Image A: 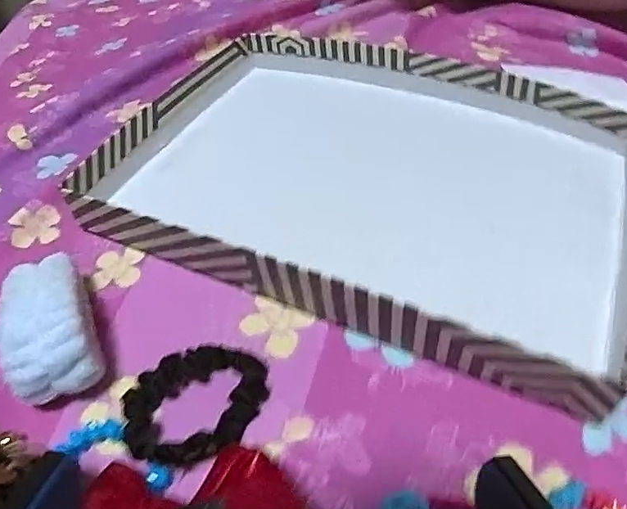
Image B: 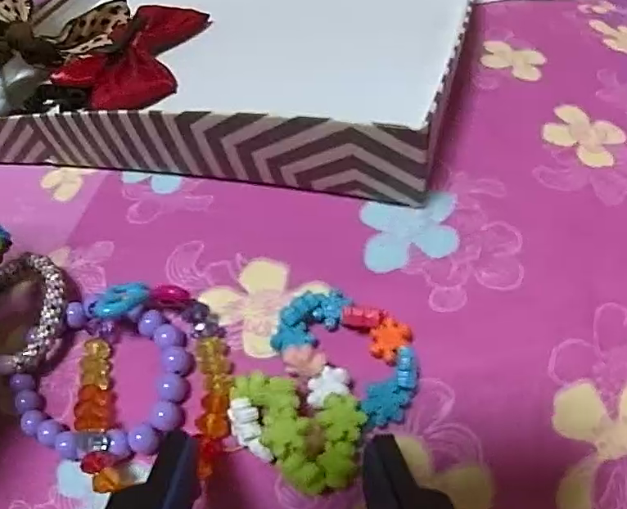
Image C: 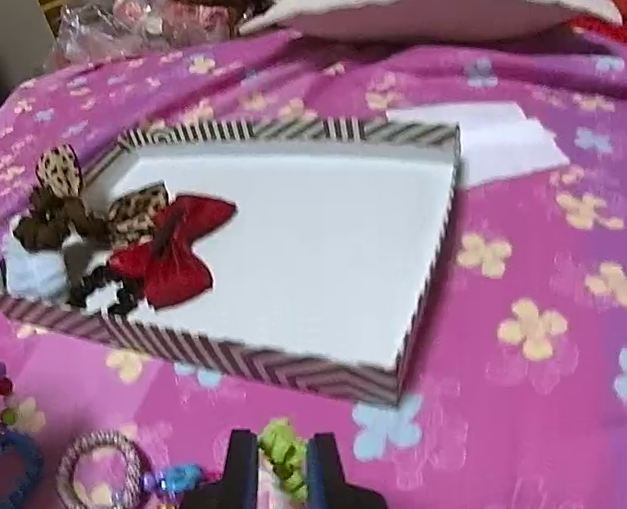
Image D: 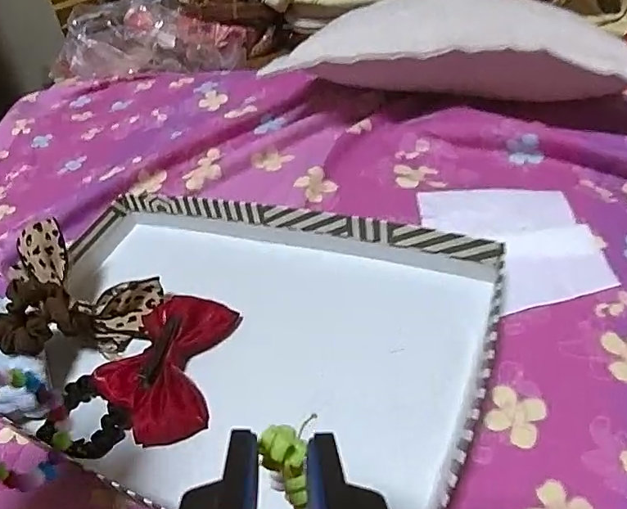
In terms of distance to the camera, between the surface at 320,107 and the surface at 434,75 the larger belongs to the surface at 320,107.
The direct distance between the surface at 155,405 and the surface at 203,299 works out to 87 mm.
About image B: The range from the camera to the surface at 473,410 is 133 mm.
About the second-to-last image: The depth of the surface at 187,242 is 367 mm.
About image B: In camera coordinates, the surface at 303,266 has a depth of 173 mm.
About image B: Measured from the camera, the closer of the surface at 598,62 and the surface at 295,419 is the surface at 295,419.
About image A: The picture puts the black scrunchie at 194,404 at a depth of 221 mm.
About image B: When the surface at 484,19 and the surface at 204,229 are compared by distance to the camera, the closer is the surface at 204,229.
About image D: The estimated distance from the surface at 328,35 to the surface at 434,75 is 116 mm.
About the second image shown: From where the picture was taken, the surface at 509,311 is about 151 mm away.
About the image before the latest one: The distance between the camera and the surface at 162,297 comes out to 322 mm.
